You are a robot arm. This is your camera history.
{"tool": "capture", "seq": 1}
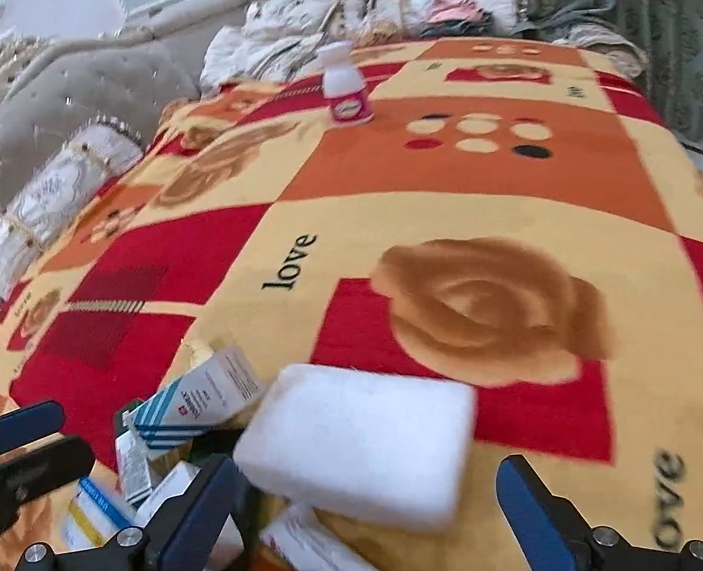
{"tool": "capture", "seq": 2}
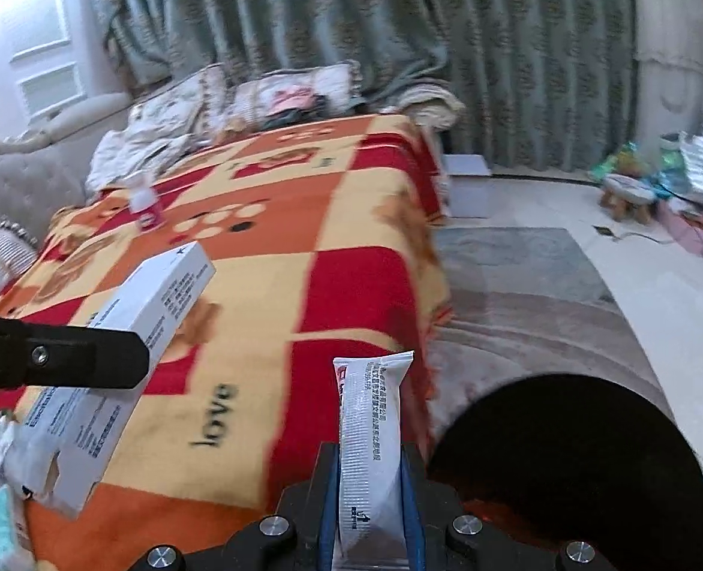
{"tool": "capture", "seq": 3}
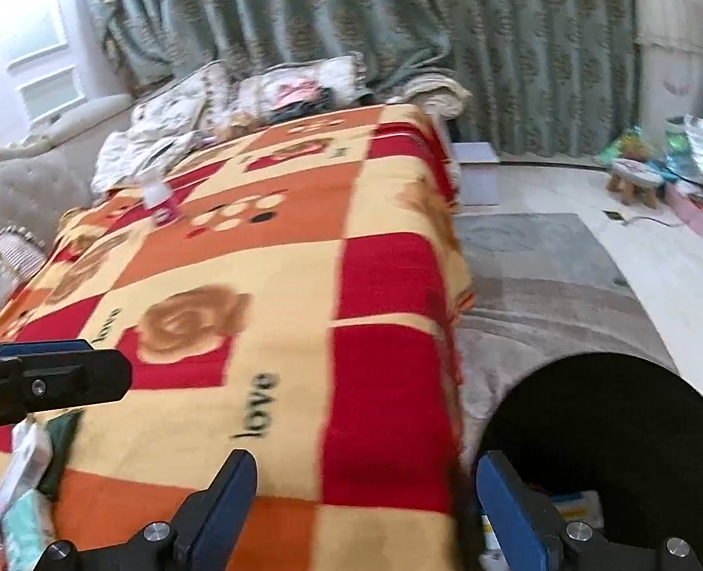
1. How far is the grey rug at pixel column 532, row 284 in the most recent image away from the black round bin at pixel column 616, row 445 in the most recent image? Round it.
0.85 metres.
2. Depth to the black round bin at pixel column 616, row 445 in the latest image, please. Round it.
0.22 metres.
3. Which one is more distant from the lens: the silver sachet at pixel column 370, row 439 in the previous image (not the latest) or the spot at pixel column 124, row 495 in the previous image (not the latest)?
The spot at pixel column 124, row 495 in the previous image (not the latest).
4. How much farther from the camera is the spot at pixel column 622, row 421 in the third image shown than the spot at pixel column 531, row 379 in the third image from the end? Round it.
0.05 metres.
